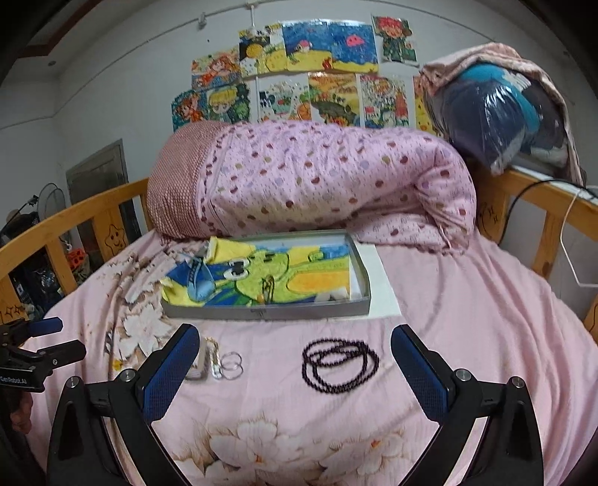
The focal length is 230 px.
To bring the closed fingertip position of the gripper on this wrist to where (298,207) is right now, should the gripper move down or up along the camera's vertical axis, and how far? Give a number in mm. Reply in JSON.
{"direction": "up", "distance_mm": 152}

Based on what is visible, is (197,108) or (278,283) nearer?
(278,283)

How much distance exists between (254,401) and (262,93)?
51.37 inches

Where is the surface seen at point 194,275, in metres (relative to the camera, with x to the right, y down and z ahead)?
(-0.177, 0.026, 0.380)

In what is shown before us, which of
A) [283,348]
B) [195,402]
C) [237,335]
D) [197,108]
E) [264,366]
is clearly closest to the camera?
[195,402]

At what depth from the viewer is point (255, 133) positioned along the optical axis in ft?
1.931

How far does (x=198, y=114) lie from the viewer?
104.1 centimetres

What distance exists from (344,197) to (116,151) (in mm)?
1668

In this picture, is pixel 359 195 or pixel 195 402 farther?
pixel 359 195

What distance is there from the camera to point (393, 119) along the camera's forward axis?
0.993 metres

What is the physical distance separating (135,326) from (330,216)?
0.467 meters

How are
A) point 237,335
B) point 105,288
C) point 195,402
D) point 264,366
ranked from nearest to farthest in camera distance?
point 195,402
point 264,366
point 237,335
point 105,288

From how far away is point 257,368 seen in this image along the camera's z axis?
26.2 centimetres

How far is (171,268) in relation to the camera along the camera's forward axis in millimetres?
516

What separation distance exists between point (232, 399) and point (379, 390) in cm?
16.6

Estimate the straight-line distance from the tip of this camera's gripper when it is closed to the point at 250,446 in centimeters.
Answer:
15.9

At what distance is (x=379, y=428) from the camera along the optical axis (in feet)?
0.564

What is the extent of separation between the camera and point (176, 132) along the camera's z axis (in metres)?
0.669

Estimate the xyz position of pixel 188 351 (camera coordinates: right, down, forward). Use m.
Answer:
(-0.050, 0.043, 0.094)

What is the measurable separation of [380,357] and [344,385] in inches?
2.38

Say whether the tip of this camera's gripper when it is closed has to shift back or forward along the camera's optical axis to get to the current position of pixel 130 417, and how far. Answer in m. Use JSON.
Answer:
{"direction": "back", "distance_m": 0.087}

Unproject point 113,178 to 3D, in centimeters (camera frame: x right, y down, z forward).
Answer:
(-134.7, -61.0, 122.9)

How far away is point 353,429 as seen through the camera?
17.7 centimetres

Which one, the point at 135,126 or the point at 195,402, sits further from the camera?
the point at 135,126

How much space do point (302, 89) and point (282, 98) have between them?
118 millimetres

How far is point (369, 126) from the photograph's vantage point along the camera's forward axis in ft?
3.387

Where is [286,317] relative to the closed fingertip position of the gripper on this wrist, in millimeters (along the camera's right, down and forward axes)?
(-14, 47, 204)
